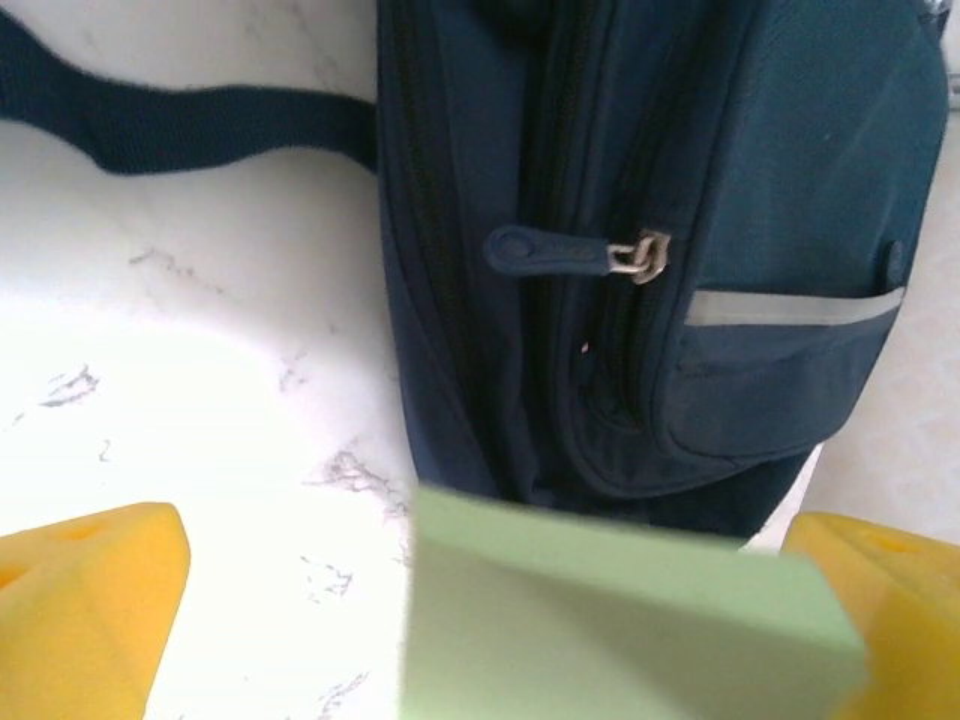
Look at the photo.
Depth-wise, along the approach, the bag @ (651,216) lies in front of the fingers by 2.9 inches.
The Euclidean distance from the gripper fingertips to the strap is 4.7 inches.
For a straight-on approach to the small zipper slider @ (518,251), shift the end effector 0.3 inches right and 1.1 inches up.
Lining up the fingers on the bag means moving them 1.6 inches right and 1.3 inches up.
The forward offset of the small zipper slider @ (518,251) from the gripper's fingertips along the gripper's pointing direction is 2.5 inches.
